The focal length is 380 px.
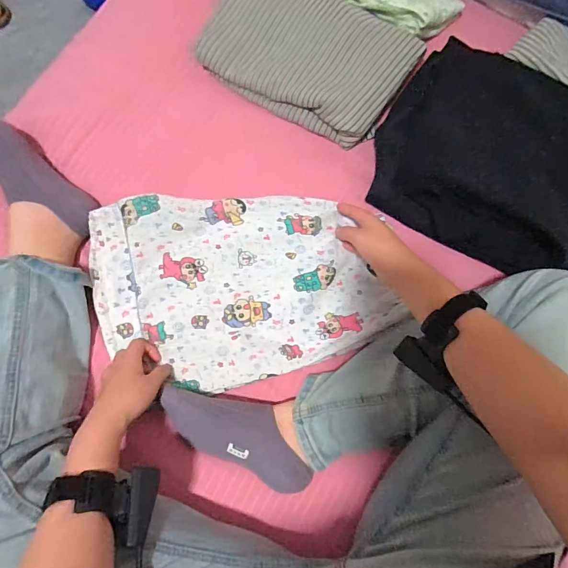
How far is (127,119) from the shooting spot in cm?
55.2

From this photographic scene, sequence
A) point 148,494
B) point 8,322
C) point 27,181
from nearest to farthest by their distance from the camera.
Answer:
point 148,494
point 8,322
point 27,181

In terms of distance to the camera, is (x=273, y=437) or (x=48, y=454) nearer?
(x=48, y=454)

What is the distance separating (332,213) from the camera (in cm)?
56.5

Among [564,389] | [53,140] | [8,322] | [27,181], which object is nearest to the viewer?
[564,389]

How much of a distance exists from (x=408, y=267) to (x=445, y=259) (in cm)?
18.3

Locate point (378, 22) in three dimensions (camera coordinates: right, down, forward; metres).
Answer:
(0.139, -0.384, 0.563)

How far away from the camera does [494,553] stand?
0.372 m

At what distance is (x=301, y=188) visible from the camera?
59.4cm

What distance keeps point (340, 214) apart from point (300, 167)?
0.099 m

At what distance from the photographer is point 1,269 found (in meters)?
0.476

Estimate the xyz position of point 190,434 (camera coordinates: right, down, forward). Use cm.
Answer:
(-11.9, 19.3, 49.0)

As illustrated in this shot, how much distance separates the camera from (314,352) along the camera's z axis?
529 mm

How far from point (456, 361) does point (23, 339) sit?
0.480 metres

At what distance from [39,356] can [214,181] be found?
12.93 inches

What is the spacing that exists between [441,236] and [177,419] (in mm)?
433

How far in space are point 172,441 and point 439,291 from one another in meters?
0.391

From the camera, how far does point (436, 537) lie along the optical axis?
0.401m

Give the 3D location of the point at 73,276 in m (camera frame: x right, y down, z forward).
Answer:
(-0.271, -0.010, 0.494)

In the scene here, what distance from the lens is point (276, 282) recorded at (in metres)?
0.546

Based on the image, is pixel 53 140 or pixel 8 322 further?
pixel 53 140

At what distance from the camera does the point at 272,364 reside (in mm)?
521

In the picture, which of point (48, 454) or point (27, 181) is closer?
point (48, 454)
